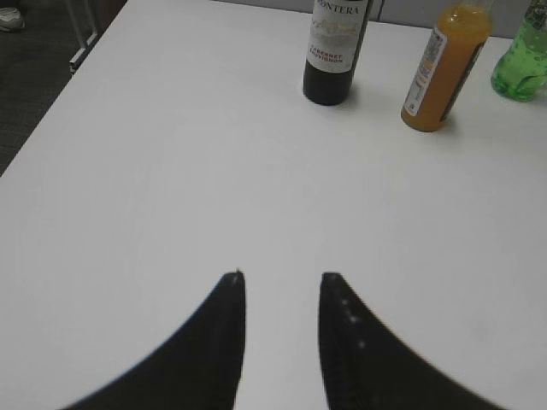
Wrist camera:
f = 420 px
Along the gripper's axis, how far is the juice bottle ahead of the jaws?
Answer:
Roughly 0.369 m
The juice bottle on the left side of the tool? Yes or no?
Answer:
No
